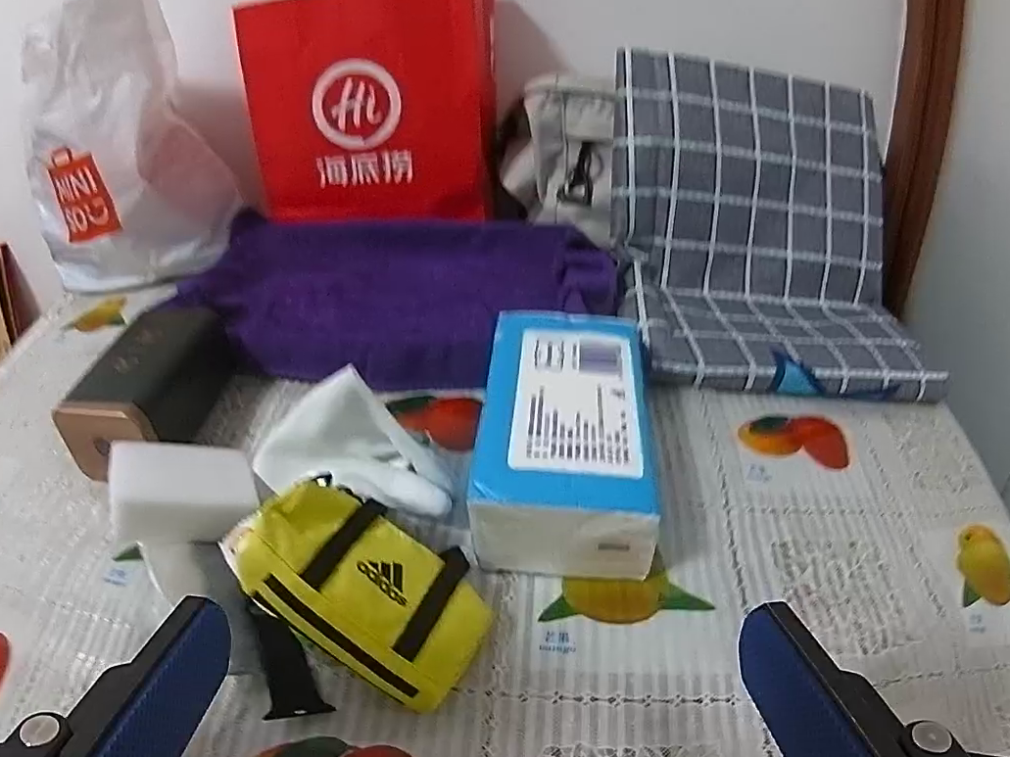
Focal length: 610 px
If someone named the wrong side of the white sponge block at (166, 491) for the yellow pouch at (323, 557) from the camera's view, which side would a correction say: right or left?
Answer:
right
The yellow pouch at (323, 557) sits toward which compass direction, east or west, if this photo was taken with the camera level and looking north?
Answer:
west
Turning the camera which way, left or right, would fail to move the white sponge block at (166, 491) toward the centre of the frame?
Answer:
right
